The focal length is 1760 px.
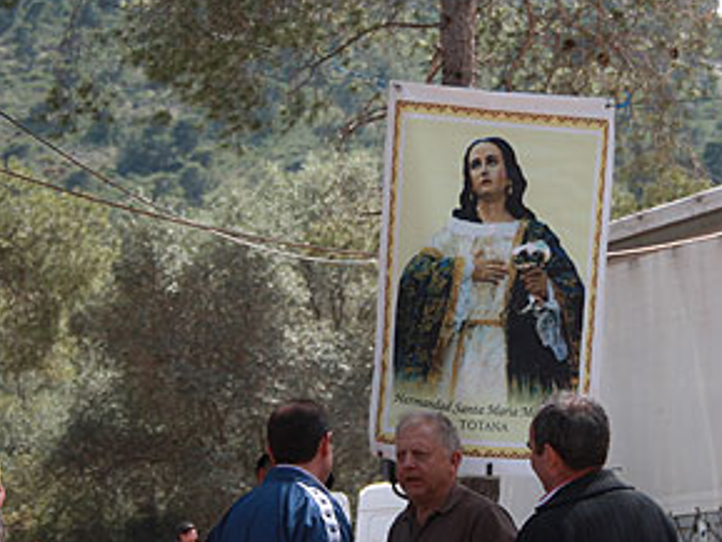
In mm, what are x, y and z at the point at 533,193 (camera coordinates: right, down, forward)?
(836, -376, 8521)

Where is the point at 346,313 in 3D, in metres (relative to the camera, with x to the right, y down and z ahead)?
(-0.33, 0.95, 39.65)

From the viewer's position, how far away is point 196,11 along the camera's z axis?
13.9m

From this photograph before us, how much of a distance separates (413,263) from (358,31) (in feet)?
20.2

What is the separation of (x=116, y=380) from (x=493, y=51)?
22.2 m

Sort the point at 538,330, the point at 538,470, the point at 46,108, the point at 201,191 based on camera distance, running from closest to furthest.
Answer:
1. the point at 538,470
2. the point at 538,330
3. the point at 46,108
4. the point at 201,191

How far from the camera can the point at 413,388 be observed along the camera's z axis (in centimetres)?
851

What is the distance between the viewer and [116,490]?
36.2 metres

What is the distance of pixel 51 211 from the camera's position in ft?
90.1

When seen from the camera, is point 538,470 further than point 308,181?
No

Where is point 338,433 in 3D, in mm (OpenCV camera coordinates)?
(-443, 3231, 35278)

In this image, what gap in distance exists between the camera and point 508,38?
15618 mm

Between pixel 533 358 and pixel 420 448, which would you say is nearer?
pixel 420 448

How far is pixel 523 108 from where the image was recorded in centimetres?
859

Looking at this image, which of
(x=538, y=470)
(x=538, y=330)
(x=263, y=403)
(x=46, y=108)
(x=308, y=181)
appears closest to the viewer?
(x=538, y=470)

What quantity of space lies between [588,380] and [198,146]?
67396mm

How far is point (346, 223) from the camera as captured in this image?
38.9m

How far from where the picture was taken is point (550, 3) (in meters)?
14.5

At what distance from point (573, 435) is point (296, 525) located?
2.91 ft

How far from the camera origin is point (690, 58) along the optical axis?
14428 mm

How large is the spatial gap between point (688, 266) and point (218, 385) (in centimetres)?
2524

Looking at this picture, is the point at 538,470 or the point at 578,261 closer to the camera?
the point at 538,470

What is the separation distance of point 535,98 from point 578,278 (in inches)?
35.3
